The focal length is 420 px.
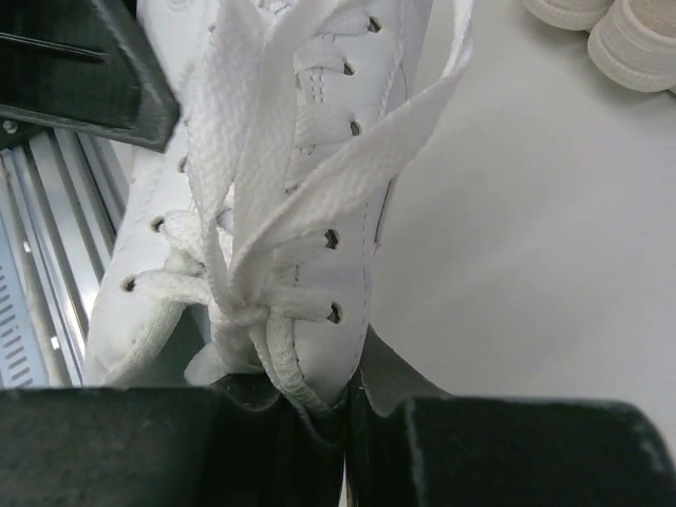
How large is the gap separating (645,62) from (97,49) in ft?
1.161

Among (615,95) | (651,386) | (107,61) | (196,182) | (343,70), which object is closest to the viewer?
(196,182)

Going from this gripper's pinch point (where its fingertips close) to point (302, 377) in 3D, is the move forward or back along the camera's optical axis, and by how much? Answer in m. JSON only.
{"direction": "back", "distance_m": 0.069}

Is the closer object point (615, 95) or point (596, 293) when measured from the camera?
point (596, 293)

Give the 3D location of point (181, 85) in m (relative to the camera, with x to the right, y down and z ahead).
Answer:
(-0.046, -0.050, 0.119)

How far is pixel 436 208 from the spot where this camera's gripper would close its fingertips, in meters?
0.227

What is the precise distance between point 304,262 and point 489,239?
28.2 cm

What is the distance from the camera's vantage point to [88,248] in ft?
1.285

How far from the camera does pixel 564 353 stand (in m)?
0.300

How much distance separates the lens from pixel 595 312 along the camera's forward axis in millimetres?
305

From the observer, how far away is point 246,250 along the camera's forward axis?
7.4 centimetres

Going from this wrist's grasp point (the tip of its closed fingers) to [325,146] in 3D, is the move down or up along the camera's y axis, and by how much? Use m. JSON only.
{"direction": "up", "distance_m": 0.045}

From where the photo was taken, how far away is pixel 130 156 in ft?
1.371

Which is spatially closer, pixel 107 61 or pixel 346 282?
pixel 346 282

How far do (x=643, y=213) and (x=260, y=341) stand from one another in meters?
0.355

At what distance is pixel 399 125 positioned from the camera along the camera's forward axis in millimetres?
82

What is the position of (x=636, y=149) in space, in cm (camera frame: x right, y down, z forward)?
(24.7, -8.9, 33.8)

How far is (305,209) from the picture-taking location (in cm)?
7.7

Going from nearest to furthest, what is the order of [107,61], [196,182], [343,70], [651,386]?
1. [196,182]
2. [343,70]
3. [107,61]
4. [651,386]

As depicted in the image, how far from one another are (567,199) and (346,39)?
29.9 centimetres

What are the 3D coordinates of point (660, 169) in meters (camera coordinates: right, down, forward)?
(0.260, -0.071, 0.330)

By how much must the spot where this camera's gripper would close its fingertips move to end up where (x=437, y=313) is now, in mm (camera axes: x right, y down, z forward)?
(82, 24, 174)

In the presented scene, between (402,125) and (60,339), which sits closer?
(402,125)

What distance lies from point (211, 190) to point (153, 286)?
3.0 centimetres

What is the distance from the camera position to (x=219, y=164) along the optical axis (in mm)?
78

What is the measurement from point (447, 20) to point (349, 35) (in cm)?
37.1

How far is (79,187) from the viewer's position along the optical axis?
1.364 ft
